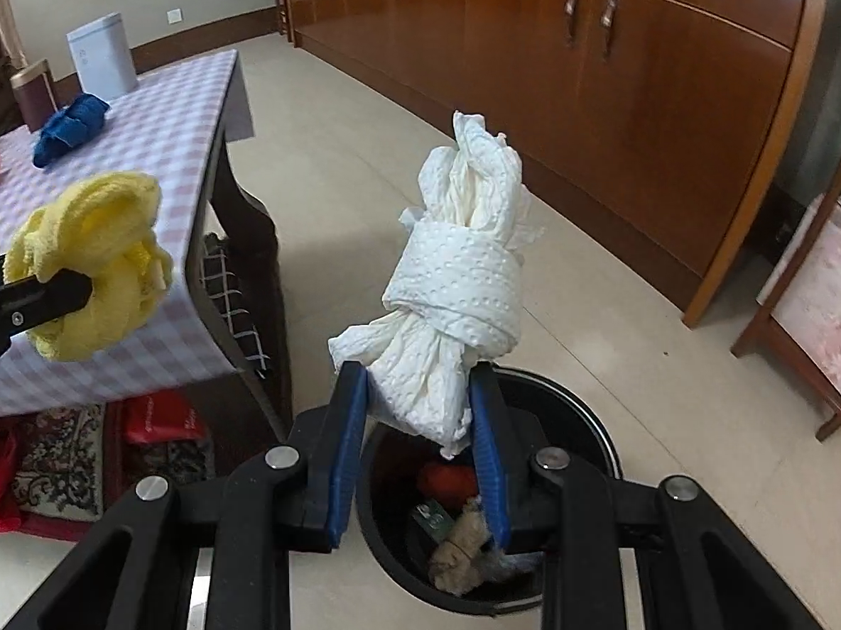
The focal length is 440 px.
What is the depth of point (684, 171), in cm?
64.2
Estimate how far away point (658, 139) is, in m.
0.67
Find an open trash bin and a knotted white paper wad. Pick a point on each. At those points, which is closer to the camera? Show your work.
Open trash bin: pixel (587, 411), depth: about 37.6 cm
Knotted white paper wad: pixel (458, 284), depth: about 11.5 cm
Compare the depths: 11.5 < 37.6
Closer to the camera: knotted white paper wad
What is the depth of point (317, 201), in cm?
105.1
